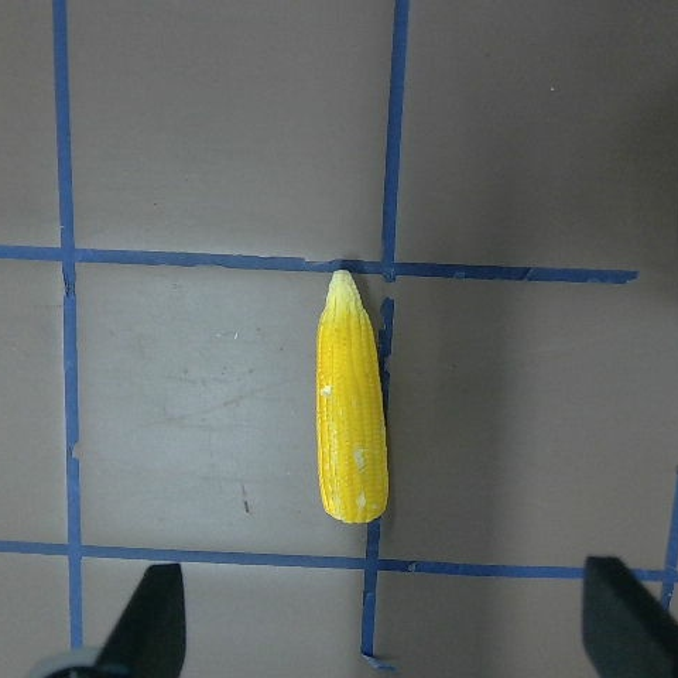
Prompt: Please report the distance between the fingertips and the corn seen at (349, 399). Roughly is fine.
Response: about 30cm

